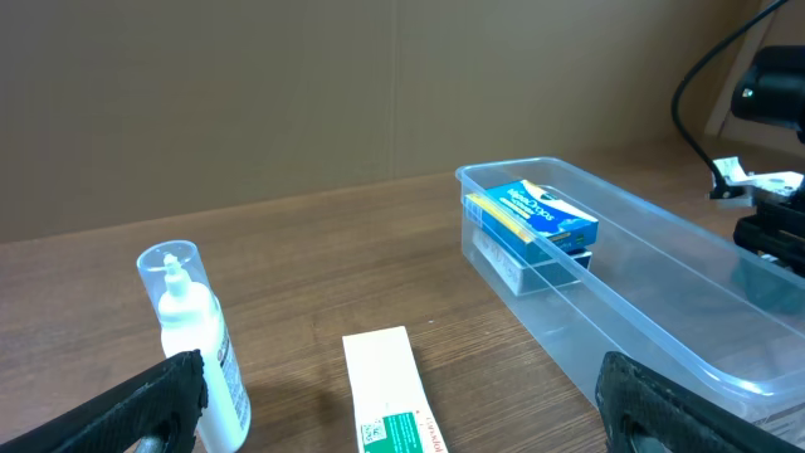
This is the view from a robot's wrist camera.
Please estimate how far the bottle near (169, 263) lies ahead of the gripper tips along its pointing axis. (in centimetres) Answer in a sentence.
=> In the pointing direction, the distance still to close between the jaws and the bottle near (169, 263) is 10.8 cm.
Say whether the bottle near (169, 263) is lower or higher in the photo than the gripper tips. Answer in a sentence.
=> In the photo, the bottle near (169, 263) appears higher than the gripper tips.
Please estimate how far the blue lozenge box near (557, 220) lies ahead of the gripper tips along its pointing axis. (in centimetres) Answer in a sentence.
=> In the pointing direction, the distance still to close between the jaws and the blue lozenge box near (557, 220) is 27.1 cm.
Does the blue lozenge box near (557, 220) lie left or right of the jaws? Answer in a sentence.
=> The side of the gripper that the blue lozenge box near (557, 220) is on is the right.
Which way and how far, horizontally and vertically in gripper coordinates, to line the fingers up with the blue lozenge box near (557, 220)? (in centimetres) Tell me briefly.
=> Move 14.2 cm to the right and 8.8 cm down.
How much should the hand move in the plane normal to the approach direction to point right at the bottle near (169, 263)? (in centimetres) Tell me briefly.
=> Shift 12.0 cm to the left and 3.6 cm down.
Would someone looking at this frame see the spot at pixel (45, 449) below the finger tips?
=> Yes.
